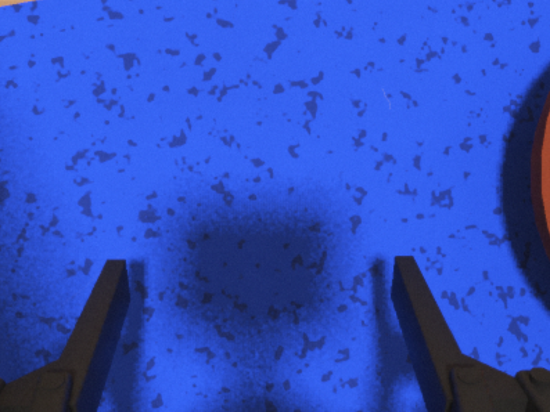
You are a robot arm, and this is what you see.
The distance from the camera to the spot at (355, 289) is 22 cm.
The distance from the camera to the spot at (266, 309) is 22 cm.
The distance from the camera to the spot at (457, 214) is 23 cm.
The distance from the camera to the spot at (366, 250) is 22 cm.
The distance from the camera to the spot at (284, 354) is 22 cm.
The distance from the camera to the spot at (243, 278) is 22 cm.
